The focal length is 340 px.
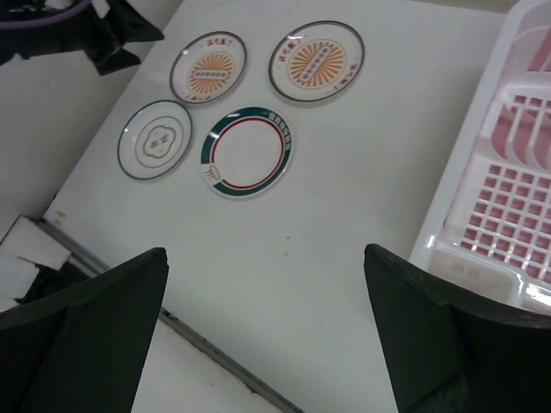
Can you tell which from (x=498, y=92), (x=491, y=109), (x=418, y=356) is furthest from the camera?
(x=498, y=92)

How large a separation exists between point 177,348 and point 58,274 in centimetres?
23.2

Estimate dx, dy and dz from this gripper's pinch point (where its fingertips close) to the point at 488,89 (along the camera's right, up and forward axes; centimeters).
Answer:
(24.0, 15.2, 22.4)

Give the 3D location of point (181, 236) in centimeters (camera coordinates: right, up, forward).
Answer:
(-17.4, -5.0, 61.8)

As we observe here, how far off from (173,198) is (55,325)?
593mm

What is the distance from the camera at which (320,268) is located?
52.3cm

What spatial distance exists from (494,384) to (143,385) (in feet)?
1.993

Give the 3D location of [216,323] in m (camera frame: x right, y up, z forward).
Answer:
(-0.098, -0.186, 0.549)

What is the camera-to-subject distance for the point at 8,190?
71.5cm

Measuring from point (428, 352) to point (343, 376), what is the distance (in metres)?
0.433

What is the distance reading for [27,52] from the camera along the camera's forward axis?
1.454 ft

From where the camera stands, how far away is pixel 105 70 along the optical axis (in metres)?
0.598

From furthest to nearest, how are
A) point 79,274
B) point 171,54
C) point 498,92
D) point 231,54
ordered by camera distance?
1. point 171,54
2. point 231,54
3. point 79,274
4. point 498,92

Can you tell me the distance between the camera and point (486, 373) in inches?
2.47

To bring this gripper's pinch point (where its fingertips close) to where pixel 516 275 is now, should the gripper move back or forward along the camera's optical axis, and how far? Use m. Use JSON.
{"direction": "forward", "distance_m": 0.196}

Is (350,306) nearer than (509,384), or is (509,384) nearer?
(509,384)

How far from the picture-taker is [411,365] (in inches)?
3.86

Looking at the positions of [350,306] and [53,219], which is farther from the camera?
[53,219]

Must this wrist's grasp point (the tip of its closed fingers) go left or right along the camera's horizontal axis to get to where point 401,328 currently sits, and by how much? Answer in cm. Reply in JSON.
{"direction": "right", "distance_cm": 4.4}

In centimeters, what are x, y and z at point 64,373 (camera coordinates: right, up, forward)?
(-4.9, -3.8, 7.8)

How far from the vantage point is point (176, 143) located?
2.232 ft

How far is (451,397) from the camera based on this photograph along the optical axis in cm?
7.6

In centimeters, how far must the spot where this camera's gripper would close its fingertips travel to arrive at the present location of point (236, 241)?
43.8

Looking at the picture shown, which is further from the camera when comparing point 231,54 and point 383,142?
point 231,54

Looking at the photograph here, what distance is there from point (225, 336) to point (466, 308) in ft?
1.675

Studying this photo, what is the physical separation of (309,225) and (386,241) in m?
0.120

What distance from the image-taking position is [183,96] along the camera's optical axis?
713mm
